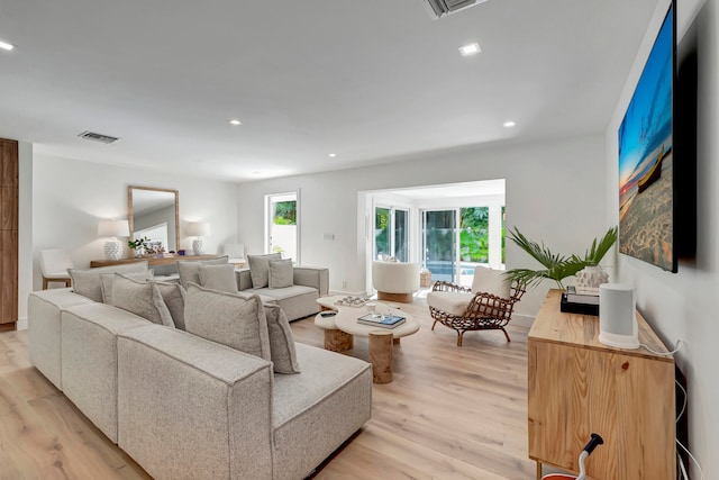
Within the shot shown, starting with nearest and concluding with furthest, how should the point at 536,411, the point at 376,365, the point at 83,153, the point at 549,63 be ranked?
the point at 536,411 → the point at 549,63 → the point at 376,365 → the point at 83,153

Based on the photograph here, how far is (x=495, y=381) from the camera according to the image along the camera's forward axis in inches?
105

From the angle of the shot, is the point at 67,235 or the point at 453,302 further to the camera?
the point at 67,235

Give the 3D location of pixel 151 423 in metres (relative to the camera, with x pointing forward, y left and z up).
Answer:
(1.48, 0.95, -0.84)

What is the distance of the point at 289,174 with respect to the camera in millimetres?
6371

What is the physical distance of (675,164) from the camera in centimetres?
115

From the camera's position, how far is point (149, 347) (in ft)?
4.99

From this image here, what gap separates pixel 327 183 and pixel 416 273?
7.59 feet

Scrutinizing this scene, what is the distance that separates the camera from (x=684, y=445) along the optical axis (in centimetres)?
136

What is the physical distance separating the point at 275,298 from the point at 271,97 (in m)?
2.41

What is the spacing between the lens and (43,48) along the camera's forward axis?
1.99m

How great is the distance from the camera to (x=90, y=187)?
5129 mm

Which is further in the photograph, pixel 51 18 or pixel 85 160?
pixel 85 160

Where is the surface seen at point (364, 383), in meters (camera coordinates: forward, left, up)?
(1.94, -0.03, -0.86)

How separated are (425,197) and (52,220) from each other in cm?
686

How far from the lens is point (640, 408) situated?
1.31 meters

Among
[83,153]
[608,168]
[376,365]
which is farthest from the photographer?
[83,153]

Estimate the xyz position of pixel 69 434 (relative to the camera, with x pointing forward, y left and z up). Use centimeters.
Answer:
(193, 173, -116)

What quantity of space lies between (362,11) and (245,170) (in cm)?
464

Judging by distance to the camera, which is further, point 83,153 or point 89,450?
point 83,153

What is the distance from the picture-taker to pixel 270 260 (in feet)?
15.9

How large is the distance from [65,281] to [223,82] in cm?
392

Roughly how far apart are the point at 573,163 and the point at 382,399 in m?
3.48
